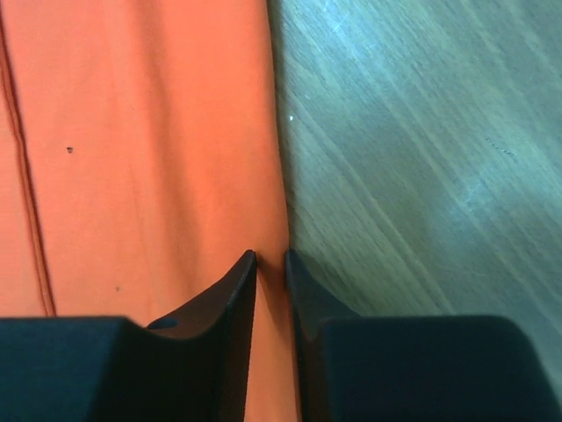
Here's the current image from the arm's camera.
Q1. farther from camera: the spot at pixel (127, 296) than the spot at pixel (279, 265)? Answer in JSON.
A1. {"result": true}

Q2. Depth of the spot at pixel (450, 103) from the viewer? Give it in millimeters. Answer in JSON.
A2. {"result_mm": 122}

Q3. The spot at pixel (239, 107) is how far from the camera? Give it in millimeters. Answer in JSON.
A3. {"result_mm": 145}

